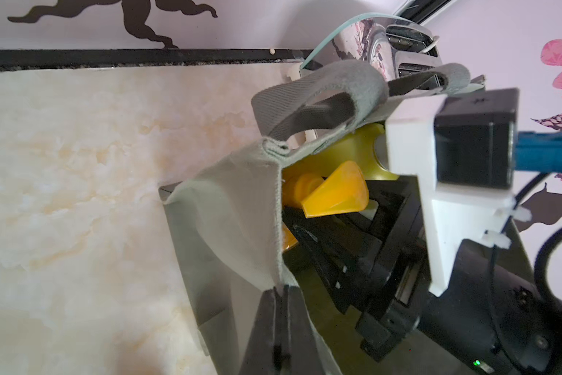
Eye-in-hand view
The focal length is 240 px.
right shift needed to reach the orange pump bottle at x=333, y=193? yep
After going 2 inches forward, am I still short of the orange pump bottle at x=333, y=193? yep
